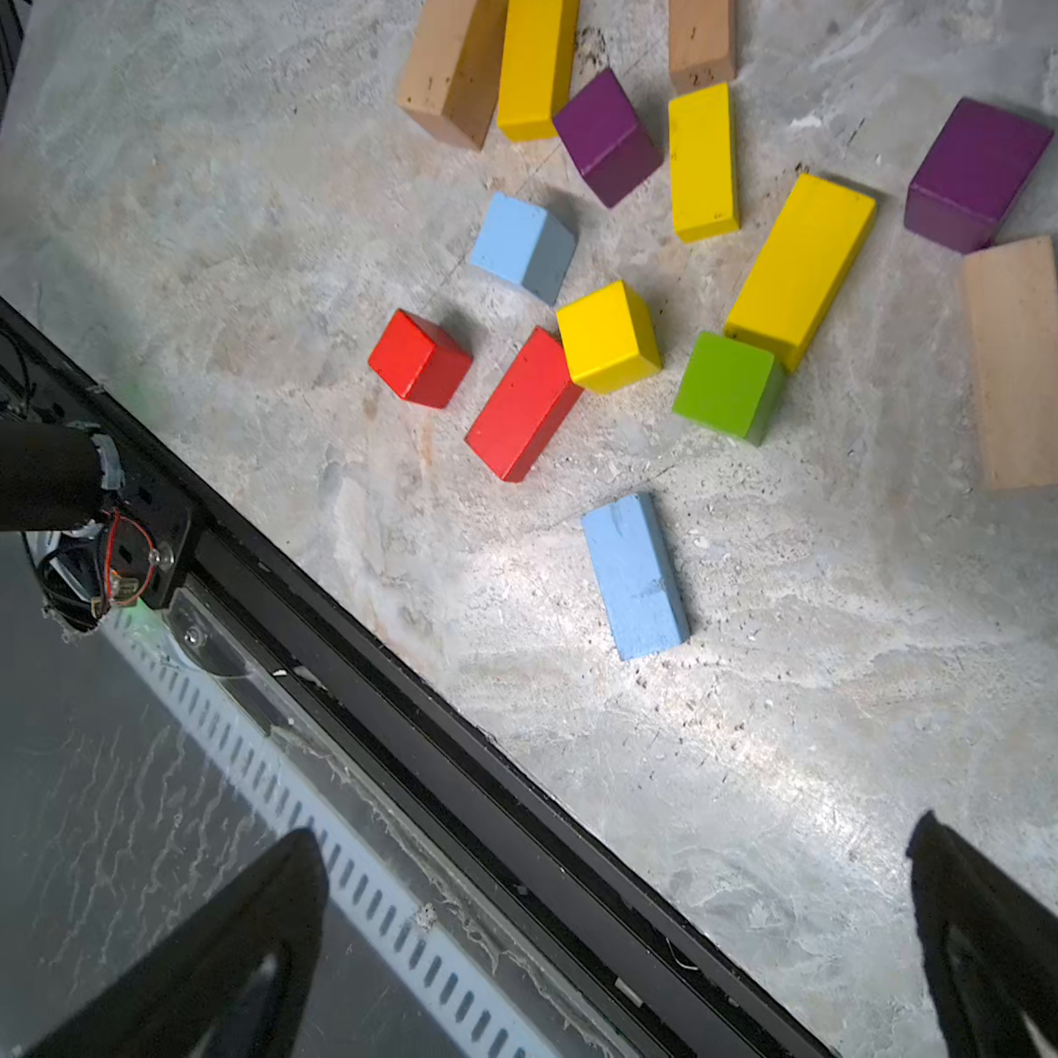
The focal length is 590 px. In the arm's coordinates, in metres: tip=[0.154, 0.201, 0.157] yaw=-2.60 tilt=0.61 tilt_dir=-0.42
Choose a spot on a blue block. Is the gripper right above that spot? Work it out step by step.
Blue block: at (621, 526)
Going straight down, the gripper lands at: (750, 669)
Offset right in the picture ≈ -0.050 m
Offset up in the picture ≈ 0.053 m
Picture right, in the arm's axes = (cos(yaw), sin(yaw)) = (cos(-2.60), sin(-2.60)) = (-0.857, -0.516)
Picture up, in the arm's axes = (-sin(yaw), cos(yaw)) = (0.516, -0.857)
Move = offset right * picture right + offset up * picture up = -0.050 * (-0.857, -0.516) + 0.053 * (0.516, -0.857) = (0.070, -0.020) m
New position = tip + move = (0.154, 0.201) + (0.070, -0.020) = (0.224, 0.181) m
Length of the move = sqrt(0.070^2 + (-0.020)^2) = 0.073 m
Lined up (within 0.02 m)? 0.073 >= 0.02, so no
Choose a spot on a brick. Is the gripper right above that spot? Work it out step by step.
Brick: at (986, 152)
Going straight down, the gripper lands at: (750, 669)
Offset right in the picture ≈ 0.078 m
Offset up in the picture ≈ 0.162 m
Picture right, in the arm's axes = (cos(yaw), sin(yaw)) = (cos(-2.60), sin(-2.60)) = (-0.857, -0.516)
Picture up, in the arm's axes = (-sin(yaw), cos(yaw)) = (0.516, -0.857)
Move = offset right * picture right + offset up * picture up = 0.078 * (-0.857, -0.516) + 0.162 * (0.516, -0.857) = (0.017, -0.179) m
New position = tip + move = (0.154, 0.201) + (0.017, -0.179) = (0.171, 0.022) m
Length of the move = sqrt(0.017^2 + (-0.179)^2) = 0.180 m
Lined up (within 0.02 m)? 0.180 >= 0.02, so no
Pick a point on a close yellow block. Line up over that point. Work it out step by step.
Close yellow block: at (815, 240)
Going straight down, the gripper lands at: (750, 669)
Offset right in the picture ≈ 0.027 m
Offset up in the picture ≈ 0.151 m
Picture right, in the arm's axes = (cos(yaw), sin(yaw)) = (cos(-2.60), sin(-2.60)) = (-0.857, -0.516)
Picture up, in the arm's axes = (-sin(yaw), cos(yaw)) = (0.516, -0.857)
Move = offset right * picture right + offset up * picture up = 0.027 * (-0.857, -0.516) + 0.151 * (0.516, -0.857) = (0.055, -0.143) m
New position = tip + move = (0.154, 0.201) + (0.055, -0.143) = (0.209, 0.058) m
Length of the move = sqrt(0.055^2 + (-0.143)^2) = 0.153 m
Already lined up (within 0.02 m)? 0.153 >= 0.02, so no
